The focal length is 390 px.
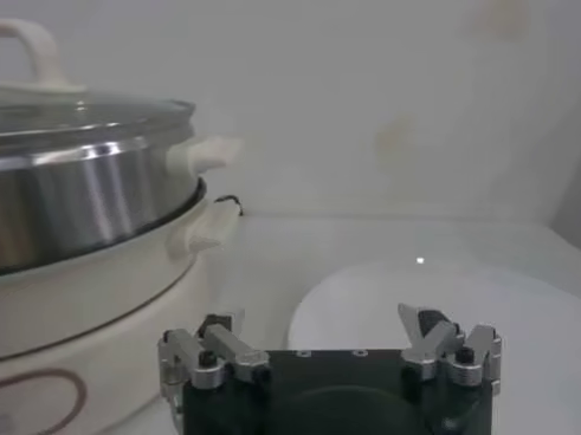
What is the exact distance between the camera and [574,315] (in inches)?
14.62

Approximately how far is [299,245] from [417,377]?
43.1 centimetres

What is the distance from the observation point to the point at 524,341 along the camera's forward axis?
1.200 ft

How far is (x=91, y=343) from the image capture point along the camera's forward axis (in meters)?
0.25

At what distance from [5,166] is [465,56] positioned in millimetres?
572

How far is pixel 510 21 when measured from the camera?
53.6 centimetres

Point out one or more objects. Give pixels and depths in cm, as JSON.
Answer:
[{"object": "flat white plate", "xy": [456, 296], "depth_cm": 43.5}, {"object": "steamer", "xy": [42, 201], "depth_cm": 21.7}]

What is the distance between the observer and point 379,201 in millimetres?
652

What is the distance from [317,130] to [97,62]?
353 millimetres

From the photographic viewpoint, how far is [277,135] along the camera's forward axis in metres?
0.62

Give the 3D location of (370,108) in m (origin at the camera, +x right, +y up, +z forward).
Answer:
(0.123, 0.167, 0.597)

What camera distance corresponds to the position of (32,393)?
0.24 m

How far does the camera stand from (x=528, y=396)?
307mm

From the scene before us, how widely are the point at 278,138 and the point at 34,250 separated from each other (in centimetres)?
44.9

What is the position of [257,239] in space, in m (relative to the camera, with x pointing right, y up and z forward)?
(-0.049, -0.033, 0.592)

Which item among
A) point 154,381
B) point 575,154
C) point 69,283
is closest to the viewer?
point 69,283

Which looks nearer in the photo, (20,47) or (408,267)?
(408,267)

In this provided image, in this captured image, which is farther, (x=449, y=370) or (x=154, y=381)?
(x=154, y=381)
